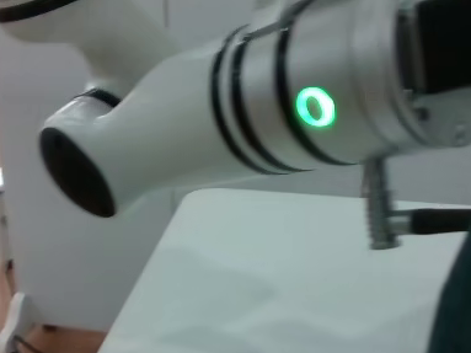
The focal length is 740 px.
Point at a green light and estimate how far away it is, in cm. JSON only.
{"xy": [316, 108], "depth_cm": 28.0}
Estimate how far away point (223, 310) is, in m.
0.462
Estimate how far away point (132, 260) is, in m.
1.525
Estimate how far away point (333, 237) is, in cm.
53.9
